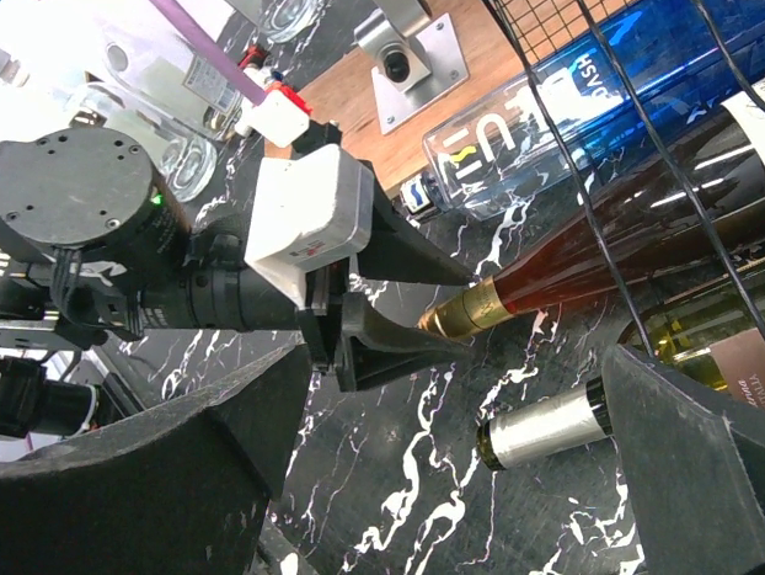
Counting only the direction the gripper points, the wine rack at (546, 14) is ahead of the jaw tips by 0.38 m.
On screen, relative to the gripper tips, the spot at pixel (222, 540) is lower.
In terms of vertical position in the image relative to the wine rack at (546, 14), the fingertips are further down.
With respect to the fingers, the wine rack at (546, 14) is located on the right.
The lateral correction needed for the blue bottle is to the right.
